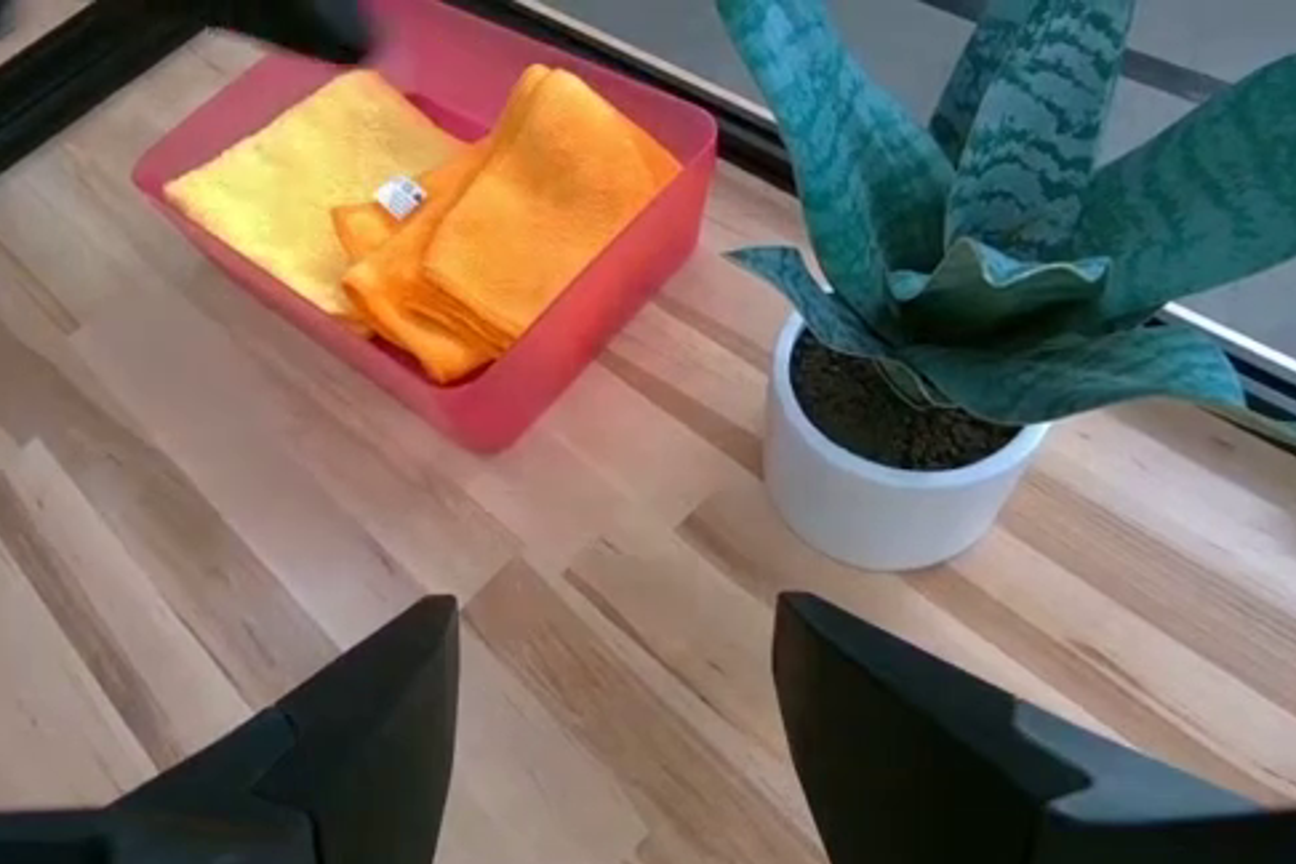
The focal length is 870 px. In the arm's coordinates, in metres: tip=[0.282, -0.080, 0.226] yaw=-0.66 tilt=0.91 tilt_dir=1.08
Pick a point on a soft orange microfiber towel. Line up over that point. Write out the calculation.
Soft orange microfiber towel: at (460, 276)
Where the gripper would land: (714, 862)
Offset right in the image ≈ -0.095 m
Offset up in the image ≈ 0.256 m
Image right, in the arm's axes = (cos(yaw), sin(yaw)) = (cos(-0.66), sin(-0.66)) = (0.790, -0.613)
Image up, in the arm's axes = (-sin(yaw), cos(yaw)) = (0.613, 0.790)
Move = offset right × image right + offset up × image up = -0.095 × (0.790, -0.613) + 0.256 × (0.613, 0.790) = (0.082, 0.260) m
Goal = tip + move = (0.282, -0.080) + (0.082, 0.260) = (0.364, 0.180) m
Distance to move = √(0.082² + 0.260²) = 0.273 m
Lined up before the move (within 0.02 m)? 0.273 ≥ 0.02, so no
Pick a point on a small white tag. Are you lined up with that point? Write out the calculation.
Small white tag: at (401, 196)
Where the gripper would land: (714, 862)
Offset right in the image ≈ -0.132 m
Offset up in the image ≈ 0.320 m
Image right, in the arm's axes = (cos(yaw), sin(yaw)) = (cos(-0.66), sin(-0.66)) = (0.790, -0.613)
Image up, in the arm's axes = (-sin(yaw), cos(yaw)) = (0.613, 0.790)
Move = offset right × image right + offset up × image up = -0.132 × (0.790, -0.613) + 0.320 × (0.613, 0.790) = (0.092, 0.334) m
Goal = tip + move = (0.282, -0.080) + (0.092, 0.334) = (0.374, 0.254) m
Distance to move = √(0.092² + 0.334²) = 0.346 m
Lined up (within 0.02 m)? 0.346 ≥ 0.02, so no
